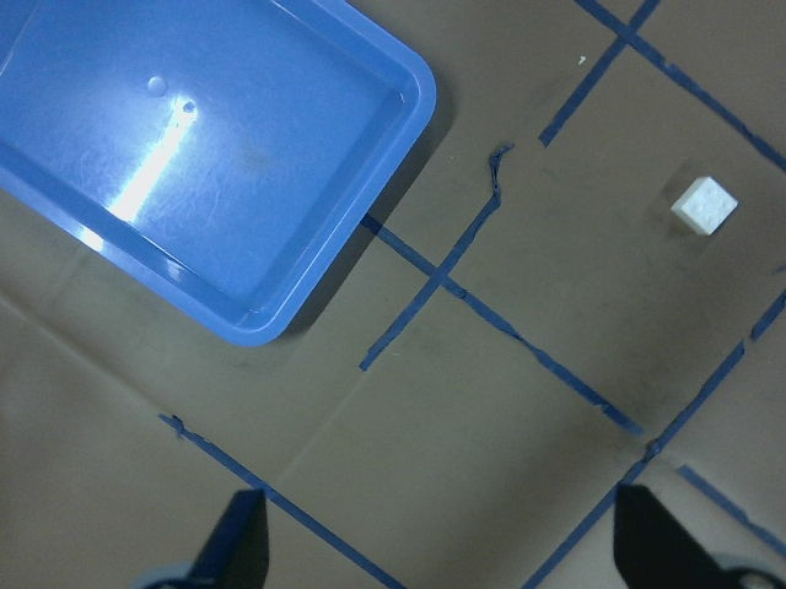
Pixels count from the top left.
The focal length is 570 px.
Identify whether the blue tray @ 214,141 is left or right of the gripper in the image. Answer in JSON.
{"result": "left"}

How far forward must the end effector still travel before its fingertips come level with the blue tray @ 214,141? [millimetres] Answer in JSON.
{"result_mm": 321}

